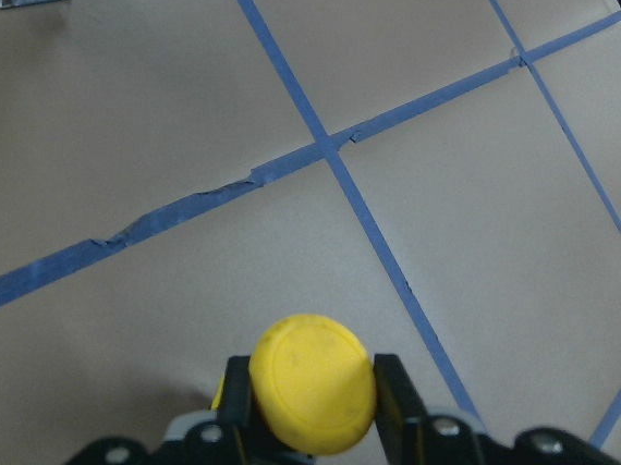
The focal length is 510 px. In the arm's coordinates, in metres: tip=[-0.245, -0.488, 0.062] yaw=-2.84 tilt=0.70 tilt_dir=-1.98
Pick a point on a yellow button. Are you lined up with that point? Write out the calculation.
Yellow button: pixel (313, 383)
Spot straight below the gripper: (311, 385)
Gap right in the image: about -0.010 m
Gap up in the image: about 0.000 m
Image right, in the arm's axes = (cos(yaw), sin(yaw)) = (cos(-2.84), sin(-2.84)) = (-0.955, -0.297)
Image up, in the arm's axes = (-sin(yaw), cos(yaw)) = (0.297, -0.955)
Move = gap right * image right + gap up * image up = -0.010 * (-0.955, -0.297) + 0.000 * (0.297, -0.955) = (0.010, 0.003) m
New position = tip + move = (-0.245, -0.488) + (0.010, 0.003) = (-0.235, -0.485) m
Distance to move = sqrt(0.010^2 + 0.003^2) = 0.010 m
Lined up (within 0.02 m)? 0.010 < 0.02, so yes
